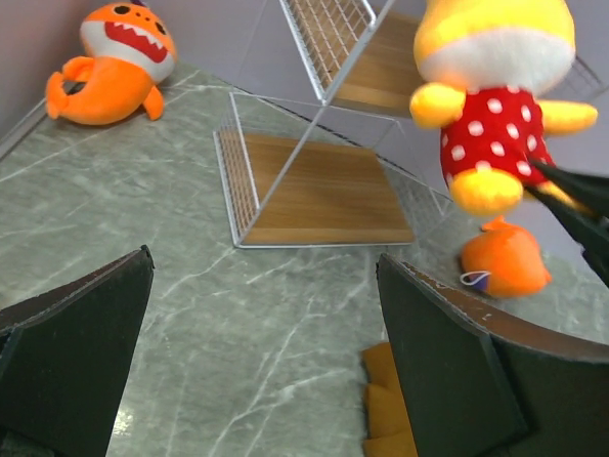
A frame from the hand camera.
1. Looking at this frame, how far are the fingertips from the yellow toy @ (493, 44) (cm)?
My estimate: 21.6 cm.
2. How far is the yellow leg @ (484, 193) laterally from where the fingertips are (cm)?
13.2 cm to the right, more or less.
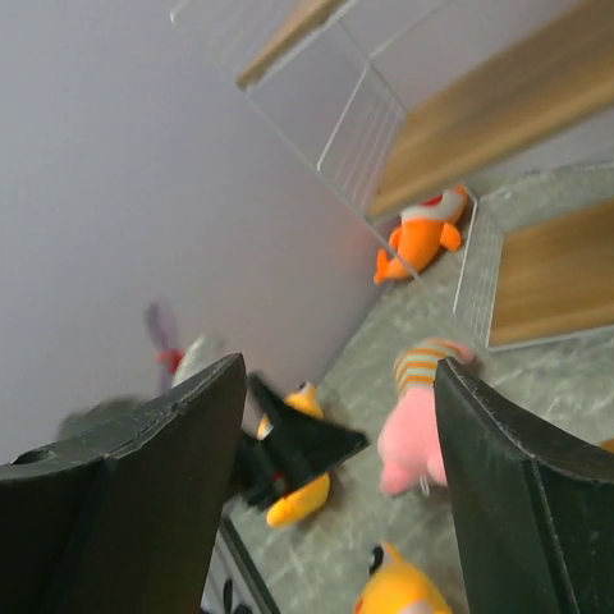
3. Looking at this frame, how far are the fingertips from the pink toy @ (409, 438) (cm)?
My estimate: 39.4 cm.
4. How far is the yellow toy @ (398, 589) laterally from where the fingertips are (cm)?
4.2 cm to the right, more or less.
